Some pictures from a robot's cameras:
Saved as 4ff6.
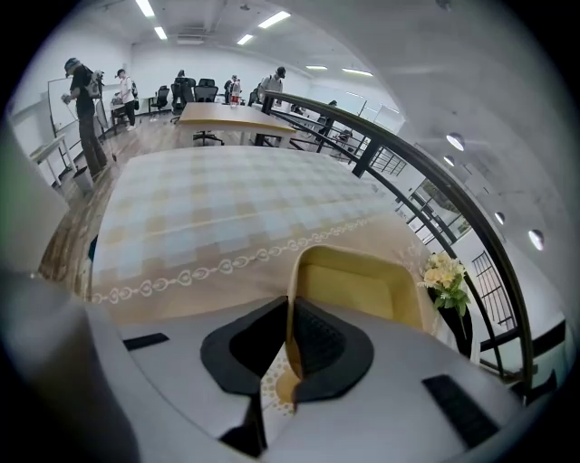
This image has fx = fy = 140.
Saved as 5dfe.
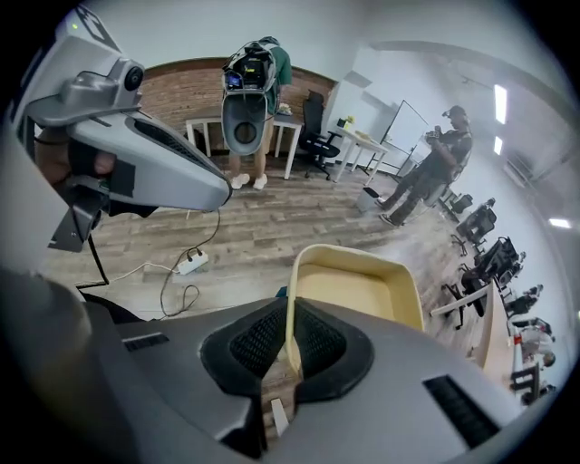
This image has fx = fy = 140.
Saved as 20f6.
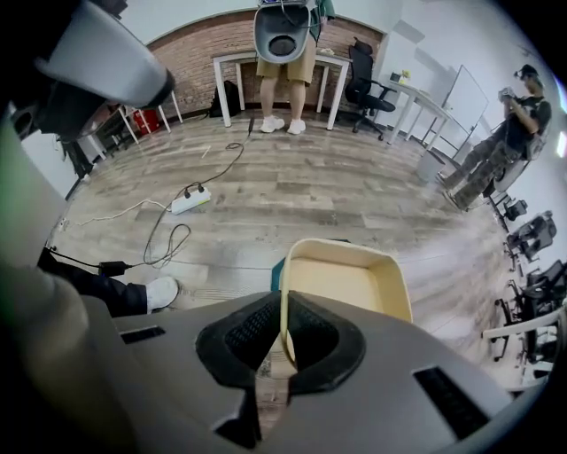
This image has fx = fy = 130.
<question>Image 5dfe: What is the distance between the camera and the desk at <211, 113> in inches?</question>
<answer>45.9 in</answer>
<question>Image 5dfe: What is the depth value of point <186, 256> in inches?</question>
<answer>36.0 in</answer>
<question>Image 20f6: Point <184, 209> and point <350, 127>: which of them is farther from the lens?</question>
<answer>point <350, 127></answer>
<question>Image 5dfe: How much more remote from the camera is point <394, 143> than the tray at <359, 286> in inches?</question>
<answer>84.6 in</answer>
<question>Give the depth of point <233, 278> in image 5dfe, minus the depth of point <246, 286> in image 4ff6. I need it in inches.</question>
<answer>29.8 in</answer>
